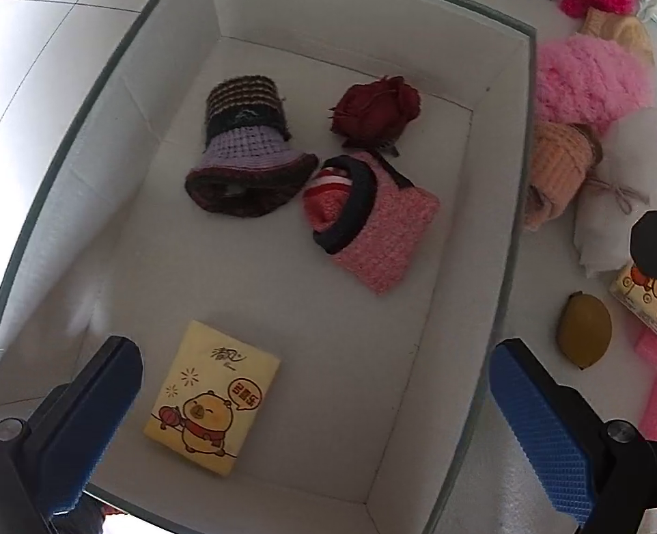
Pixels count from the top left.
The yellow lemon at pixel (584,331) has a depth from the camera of 25.1 cm.
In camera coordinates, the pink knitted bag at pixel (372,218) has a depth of 21.7 cm.
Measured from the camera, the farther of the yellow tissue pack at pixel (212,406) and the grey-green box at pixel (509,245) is the yellow tissue pack.
